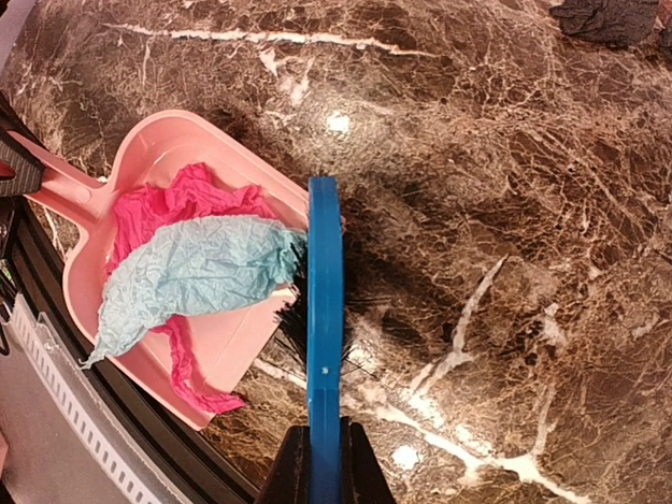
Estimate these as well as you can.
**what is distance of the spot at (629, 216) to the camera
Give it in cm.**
About 12.4 centimeters

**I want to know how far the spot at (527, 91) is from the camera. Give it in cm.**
About 13.8 centimeters

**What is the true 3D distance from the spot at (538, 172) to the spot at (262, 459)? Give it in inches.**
About 7.8 inches

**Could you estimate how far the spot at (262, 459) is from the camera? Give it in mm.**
About 180 millimeters

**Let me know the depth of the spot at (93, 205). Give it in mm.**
About 173 millimeters

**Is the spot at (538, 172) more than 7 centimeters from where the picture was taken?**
Yes

